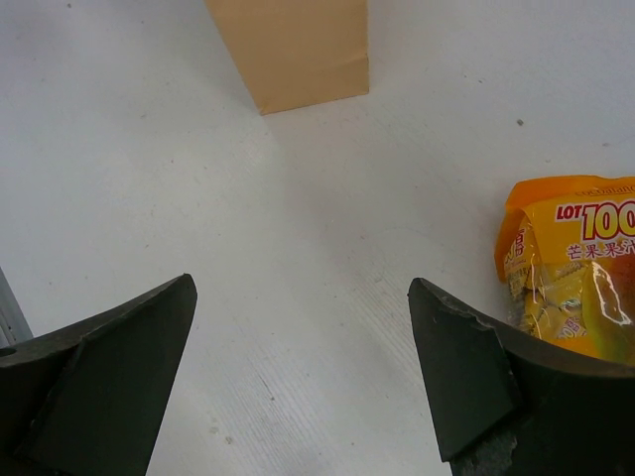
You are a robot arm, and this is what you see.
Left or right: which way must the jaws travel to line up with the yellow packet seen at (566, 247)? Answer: right
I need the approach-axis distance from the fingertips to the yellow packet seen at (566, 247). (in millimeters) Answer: about 83 mm
